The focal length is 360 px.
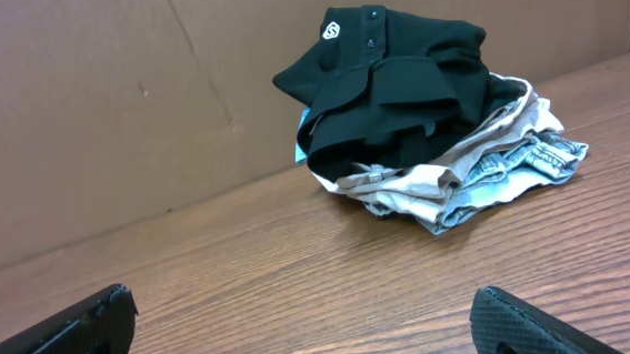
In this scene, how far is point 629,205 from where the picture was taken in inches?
12.63

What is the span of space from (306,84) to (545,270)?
12.58 inches

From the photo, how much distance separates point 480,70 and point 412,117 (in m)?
0.101

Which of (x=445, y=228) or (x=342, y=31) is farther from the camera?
(x=342, y=31)

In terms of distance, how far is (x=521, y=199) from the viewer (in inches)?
14.77

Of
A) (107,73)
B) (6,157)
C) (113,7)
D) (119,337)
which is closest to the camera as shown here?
(119,337)

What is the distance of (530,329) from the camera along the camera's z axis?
7.4cm

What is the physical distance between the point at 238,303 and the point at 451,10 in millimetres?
505

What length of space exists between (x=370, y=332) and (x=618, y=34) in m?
0.633

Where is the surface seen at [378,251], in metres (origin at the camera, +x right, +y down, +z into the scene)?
(0.066, 0.078, 0.382)

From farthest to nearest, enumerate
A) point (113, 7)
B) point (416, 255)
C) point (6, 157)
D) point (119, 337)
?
point (6, 157) → point (113, 7) → point (416, 255) → point (119, 337)

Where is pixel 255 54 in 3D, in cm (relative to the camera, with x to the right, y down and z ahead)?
(-9.1, -18.5, 54.1)

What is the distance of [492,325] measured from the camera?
88mm

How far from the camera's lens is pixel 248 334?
1.122 feet

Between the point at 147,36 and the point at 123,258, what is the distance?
1.147 ft

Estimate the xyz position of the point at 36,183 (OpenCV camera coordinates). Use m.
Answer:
(-0.496, 0.012, 0.618)

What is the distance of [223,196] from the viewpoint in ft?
2.121

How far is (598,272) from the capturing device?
278 mm

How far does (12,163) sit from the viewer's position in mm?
593

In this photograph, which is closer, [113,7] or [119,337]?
[119,337]

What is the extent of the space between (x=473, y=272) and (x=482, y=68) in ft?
0.695

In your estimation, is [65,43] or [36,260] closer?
[65,43]

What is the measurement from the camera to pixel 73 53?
0.510 metres
